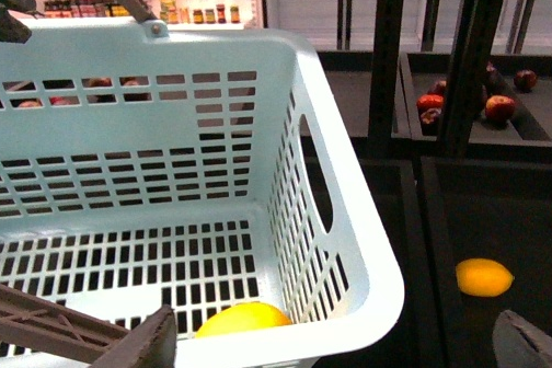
Is the gap between the fingertips and the basket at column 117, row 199 smaller than 60 centimetres?
=> Yes.
